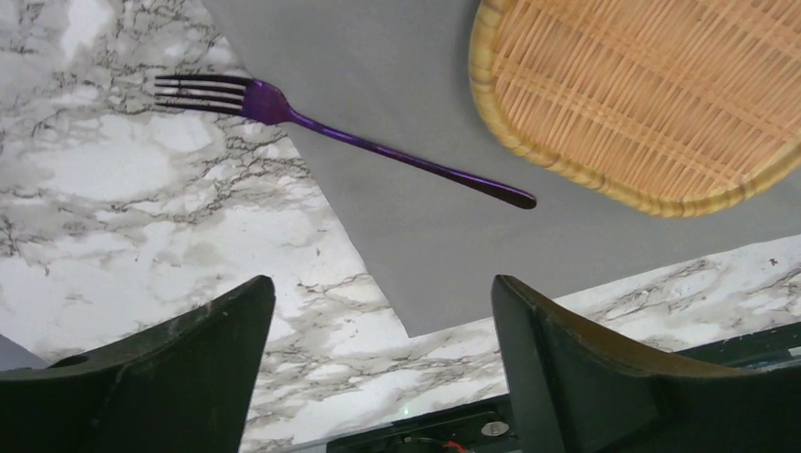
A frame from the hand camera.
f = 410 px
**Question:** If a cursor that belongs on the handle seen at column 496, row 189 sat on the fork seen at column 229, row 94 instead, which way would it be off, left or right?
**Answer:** left

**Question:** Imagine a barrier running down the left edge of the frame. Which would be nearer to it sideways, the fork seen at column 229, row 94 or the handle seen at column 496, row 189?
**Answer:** the fork

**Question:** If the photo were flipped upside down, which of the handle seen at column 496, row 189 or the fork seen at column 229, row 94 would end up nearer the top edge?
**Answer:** the handle

